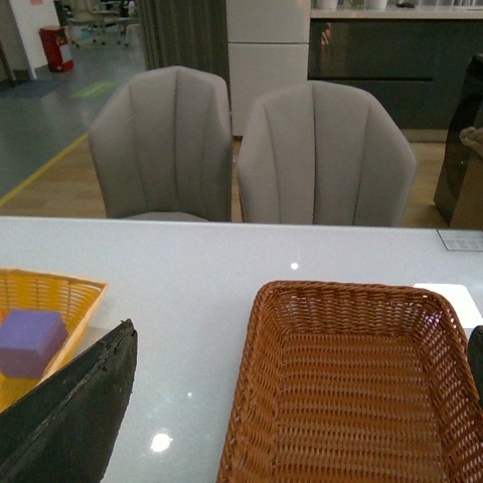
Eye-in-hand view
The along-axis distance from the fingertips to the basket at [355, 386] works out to 10 inches.
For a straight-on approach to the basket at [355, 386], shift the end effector 4 inches to the right and 12 inches down.
